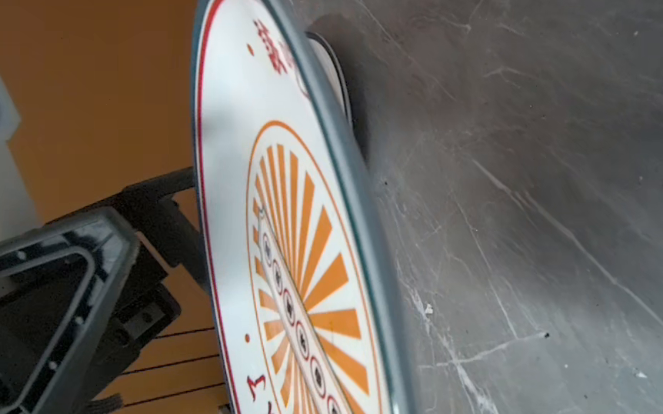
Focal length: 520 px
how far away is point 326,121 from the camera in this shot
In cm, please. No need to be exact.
Approx. 8 cm
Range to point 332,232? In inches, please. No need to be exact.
Approx. 5 in
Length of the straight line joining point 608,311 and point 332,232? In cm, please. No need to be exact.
Approx. 14 cm
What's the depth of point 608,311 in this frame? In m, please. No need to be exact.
Approx. 0.19 m
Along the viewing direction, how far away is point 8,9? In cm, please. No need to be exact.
Approx. 61 cm
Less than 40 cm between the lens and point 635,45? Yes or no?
Yes
